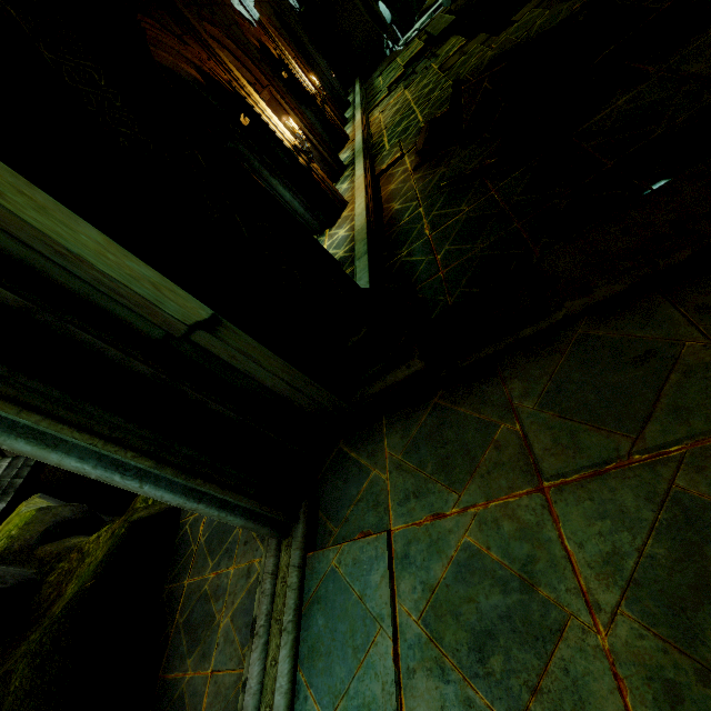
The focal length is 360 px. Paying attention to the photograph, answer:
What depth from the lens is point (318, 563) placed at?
2.81 m

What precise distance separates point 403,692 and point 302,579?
1059 mm

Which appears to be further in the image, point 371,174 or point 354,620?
point 371,174

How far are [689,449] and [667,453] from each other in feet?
0.30

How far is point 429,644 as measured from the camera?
2.03 metres

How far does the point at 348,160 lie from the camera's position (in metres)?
11.6

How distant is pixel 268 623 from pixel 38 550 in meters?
7.64

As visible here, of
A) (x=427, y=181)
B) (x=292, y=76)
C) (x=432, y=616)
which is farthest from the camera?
(x=292, y=76)

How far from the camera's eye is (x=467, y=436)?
2605 mm

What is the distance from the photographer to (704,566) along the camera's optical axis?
1.52 metres

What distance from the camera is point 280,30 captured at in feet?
43.2

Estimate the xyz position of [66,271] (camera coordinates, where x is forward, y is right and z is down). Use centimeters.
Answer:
(217, -176, -51)

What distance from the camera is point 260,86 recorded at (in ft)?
30.7

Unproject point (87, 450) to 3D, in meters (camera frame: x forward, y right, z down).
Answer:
(2.26, -1.71, 0.60)

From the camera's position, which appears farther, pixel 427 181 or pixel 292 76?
pixel 292 76

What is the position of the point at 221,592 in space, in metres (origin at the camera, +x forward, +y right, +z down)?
(4.20, -1.58, 2.80)

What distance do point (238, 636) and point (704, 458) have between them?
13.9 feet

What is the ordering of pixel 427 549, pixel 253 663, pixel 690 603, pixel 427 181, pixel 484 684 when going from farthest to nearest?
pixel 427 181 > pixel 253 663 > pixel 427 549 > pixel 484 684 > pixel 690 603

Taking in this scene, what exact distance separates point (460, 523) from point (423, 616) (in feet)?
1.87

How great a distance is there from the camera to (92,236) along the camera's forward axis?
2.00m

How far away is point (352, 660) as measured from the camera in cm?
223

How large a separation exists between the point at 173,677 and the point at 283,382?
12.4ft

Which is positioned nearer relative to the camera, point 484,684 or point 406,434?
point 484,684
